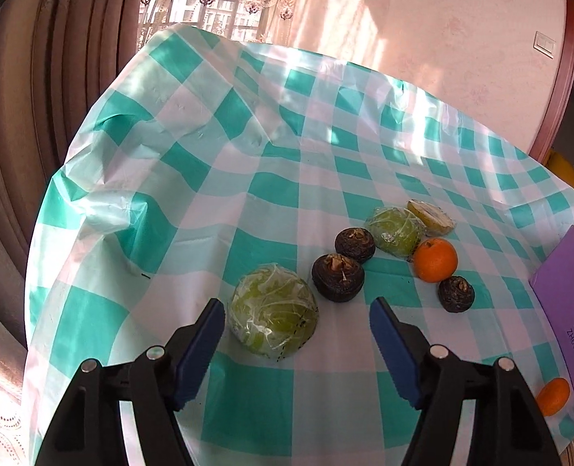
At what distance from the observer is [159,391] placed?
0.054 meters

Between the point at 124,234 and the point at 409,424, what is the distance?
0.248 metres

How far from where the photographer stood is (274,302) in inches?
5.43

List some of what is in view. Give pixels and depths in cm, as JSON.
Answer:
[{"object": "orange", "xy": [436, 259], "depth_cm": 19.2}, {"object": "green-and-white checked tablecloth", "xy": [258, 175], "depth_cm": 29.7}]

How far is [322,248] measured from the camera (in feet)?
0.739

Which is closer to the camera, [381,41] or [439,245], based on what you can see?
[439,245]

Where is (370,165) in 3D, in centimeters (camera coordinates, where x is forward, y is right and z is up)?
(40.6, 14.2, 11.7)

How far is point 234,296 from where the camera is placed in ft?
0.498

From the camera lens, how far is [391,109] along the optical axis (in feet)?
1.596

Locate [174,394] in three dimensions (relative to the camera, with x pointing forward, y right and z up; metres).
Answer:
(0.057, -0.034, -0.047)

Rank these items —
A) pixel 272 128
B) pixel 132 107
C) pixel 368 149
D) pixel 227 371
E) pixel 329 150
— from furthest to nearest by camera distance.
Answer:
pixel 368 149
pixel 329 150
pixel 272 128
pixel 132 107
pixel 227 371

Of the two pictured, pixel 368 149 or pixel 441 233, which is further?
pixel 368 149

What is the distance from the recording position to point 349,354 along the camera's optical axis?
151 mm

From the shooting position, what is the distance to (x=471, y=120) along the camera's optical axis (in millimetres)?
477

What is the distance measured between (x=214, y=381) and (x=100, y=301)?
80 mm

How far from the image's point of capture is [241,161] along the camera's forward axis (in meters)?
0.322

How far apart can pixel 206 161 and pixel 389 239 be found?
0.748 feet

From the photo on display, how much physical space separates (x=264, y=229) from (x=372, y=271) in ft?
0.343
